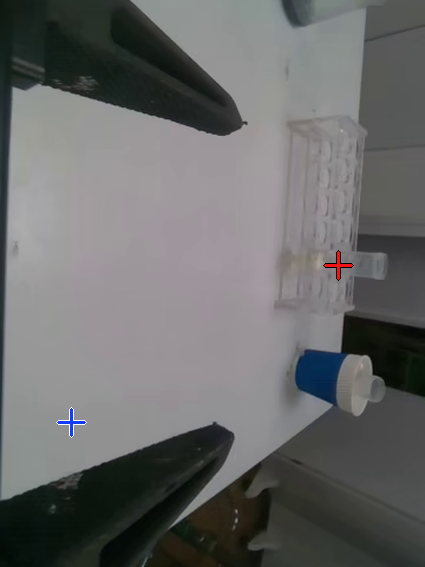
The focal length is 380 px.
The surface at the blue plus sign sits 288 mm from the camera.
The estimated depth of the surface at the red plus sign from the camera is 467 mm.
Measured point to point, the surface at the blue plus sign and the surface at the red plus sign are 336 mm apart.
